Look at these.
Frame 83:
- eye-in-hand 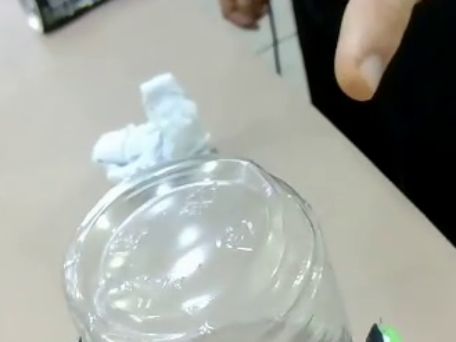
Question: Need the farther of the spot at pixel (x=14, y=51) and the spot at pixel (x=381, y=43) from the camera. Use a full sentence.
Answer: Measured from the camera, the farther of the spot at pixel (x=14, y=51) and the spot at pixel (x=381, y=43) is the spot at pixel (x=14, y=51).

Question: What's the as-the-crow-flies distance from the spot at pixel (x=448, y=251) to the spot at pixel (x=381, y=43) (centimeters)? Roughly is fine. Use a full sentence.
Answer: The real-world distance between the spot at pixel (x=448, y=251) and the spot at pixel (x=381, y=43) is approximately 12 centimeters.

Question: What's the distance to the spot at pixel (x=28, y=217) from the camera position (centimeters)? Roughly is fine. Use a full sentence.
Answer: The depth of the spot at pixel (x=28, y=217) is 28 centimeters.

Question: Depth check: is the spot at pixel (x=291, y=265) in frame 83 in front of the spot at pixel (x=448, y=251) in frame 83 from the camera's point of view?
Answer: Yes

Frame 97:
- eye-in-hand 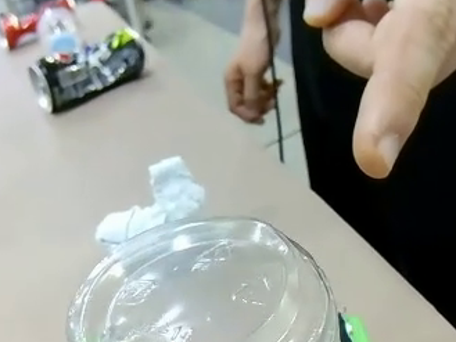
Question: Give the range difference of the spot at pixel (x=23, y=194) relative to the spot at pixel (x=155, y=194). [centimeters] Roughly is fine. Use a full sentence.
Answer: From the camera, the spot at pixel (x=23, y=194) is more distant than the spot at pixel (x=155, y=194) by 11 centimeters.

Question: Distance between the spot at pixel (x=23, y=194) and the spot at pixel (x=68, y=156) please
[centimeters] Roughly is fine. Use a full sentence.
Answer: The actual distance between the spot at pixel (x=23, y=194) and the spot at pixel (x=68, y=156) is close to 5 centimeters.

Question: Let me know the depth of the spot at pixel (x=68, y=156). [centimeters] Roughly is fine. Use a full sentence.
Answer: The photo places the spot at pixel (x=68, y=156) at a depth of 40 centimeters.

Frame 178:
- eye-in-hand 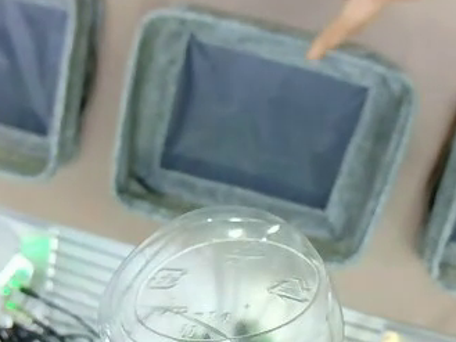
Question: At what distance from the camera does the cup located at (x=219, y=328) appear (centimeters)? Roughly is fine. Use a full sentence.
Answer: The cup located at (x=219, y=328) sits 11 centimeters from the camera.

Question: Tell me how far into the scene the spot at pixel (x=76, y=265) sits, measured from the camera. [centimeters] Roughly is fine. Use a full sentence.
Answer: Relative to the camera, the spot at pixel (x=76, y=265) sits at a depth of 83 centimeters.

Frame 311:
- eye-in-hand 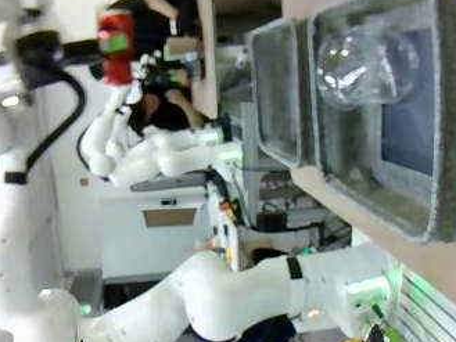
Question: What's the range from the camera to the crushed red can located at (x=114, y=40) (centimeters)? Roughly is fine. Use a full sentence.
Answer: From where the picture was taken, the crushed red can located at (x=114, y=40) is about 78 centimeters away.

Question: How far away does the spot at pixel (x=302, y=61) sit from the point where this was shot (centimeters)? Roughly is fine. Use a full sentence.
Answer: From the viewpoint of this photo, the spot at pixel (x=302, y=61) is 69 centimeters away.

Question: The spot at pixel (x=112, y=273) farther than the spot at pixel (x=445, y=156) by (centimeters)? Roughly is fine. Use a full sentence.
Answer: The difference in camera distance, the spot at pixel (x=112, y=273) minus the spot at pixel (x=445, y=156), is 559 centimeters.

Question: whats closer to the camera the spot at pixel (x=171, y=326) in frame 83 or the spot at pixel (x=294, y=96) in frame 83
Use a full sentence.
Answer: From the camera's viewpoint, the closer of the spot at pixel (x=171, y=326) in frame 83 and the spot at pixel (x=294, y=96) in frame 83 is the spot at pixel (x=171, y=326) in frame 83.

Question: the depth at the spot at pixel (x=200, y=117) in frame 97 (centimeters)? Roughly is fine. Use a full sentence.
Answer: The camera sees the spot at pixel (x=200, y=117) in frame 97 at a depth of 42 centimeters.

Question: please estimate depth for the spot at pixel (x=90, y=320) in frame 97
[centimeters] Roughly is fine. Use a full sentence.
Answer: The spot at pixel (x=90, y=320) in frame 97 has a depth from the camera of 12 centimeters.

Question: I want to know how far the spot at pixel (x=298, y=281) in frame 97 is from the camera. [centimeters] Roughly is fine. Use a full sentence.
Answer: The spot at pixel (x=298, y=281) in frame 97 is at a depth of 12 centimeters.

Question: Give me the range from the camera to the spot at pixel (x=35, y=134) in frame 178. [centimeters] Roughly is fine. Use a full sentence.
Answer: Along the camera's viewing axis, the spot at pixel (x=35, y=134) in frame 178 is 61 centimeters out.

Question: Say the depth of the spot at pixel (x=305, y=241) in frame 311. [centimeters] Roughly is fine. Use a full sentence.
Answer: The depth of the spot at pixel (x=305, y=241) in frame 311 is 271 centimeters.

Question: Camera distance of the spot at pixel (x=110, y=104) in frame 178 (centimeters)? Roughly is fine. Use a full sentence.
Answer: Measured from the camera, the spot at pixel (x=110, y=104) in frame 178 is 59 centimeters away.

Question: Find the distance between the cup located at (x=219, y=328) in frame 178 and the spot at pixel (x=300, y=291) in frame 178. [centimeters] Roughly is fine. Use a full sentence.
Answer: The cup located at (x=219, y=328) in frame 178 and the spot at pixel (x=300, y=291) in frame 178 are 2 centimeters apart.

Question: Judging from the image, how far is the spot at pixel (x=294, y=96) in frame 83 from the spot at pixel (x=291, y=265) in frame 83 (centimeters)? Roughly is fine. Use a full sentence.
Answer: The distance from the spot at pixel (x=294, y=96) in frame 83 to the spot at pixel (x=291, y=265) in frame 83 is 21 centimeters.

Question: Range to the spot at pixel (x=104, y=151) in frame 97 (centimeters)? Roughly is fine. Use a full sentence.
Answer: The camera sees the spot at pixel (x=104, y=151) in frame 97 at a depth of 39 centimeters.

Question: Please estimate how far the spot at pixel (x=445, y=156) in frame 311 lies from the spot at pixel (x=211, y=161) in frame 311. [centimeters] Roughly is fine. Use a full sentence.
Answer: Going straight from the spot at pixel (x=445, y=156) in frame 311 to the spot at pixel (x=211, y=161) in frame 311 covers 214 centimeters.

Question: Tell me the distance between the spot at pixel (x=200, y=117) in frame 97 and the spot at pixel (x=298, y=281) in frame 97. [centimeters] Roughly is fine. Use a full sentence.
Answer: The spot at pixel (x=200, y=117) in frame 97 and the spot at pixel (x=298, y=281) in frame 97 sit about 31 centimeters from each other.

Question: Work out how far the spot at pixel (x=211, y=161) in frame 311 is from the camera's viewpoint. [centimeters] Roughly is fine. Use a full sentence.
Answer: The range from the camera to the spot at pixel (x=211, y=161) in frame 311 is 249 centimeters.

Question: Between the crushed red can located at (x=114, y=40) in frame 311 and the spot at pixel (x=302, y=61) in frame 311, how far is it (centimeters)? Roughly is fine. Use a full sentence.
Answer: The spot at pixel (x=302, y=61) in frame 311 and the crushed red can located at (x=114, y=40) in frame 311 are 30 centimeters apart.

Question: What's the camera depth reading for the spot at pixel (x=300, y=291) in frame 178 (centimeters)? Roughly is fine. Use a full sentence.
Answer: Relative to the camera, the spot at pixel (x=300, y=291) in frame 178 sits at a depth of 12 centimeters.

